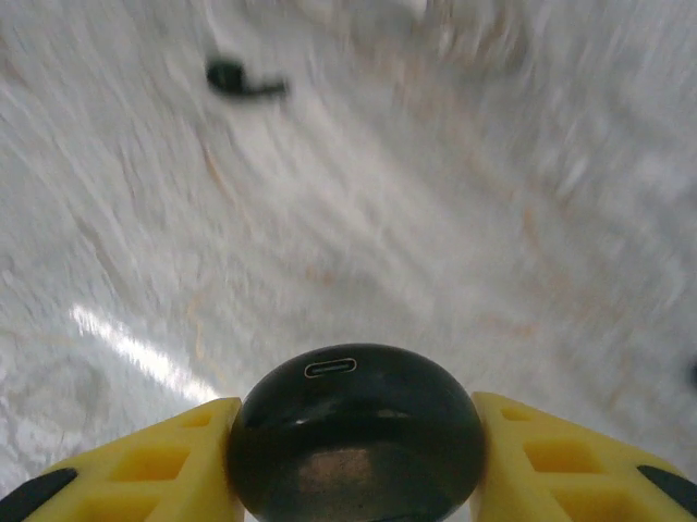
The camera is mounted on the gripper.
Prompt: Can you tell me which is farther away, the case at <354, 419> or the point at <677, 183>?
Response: point at <677, 183>

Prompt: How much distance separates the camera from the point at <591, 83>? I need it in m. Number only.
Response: 0.18

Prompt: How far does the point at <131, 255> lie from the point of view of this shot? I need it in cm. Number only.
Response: 17

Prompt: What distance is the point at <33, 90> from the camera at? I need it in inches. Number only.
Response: 7

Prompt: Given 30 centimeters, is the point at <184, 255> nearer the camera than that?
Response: yes

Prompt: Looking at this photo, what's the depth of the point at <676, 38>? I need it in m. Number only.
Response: 0.18

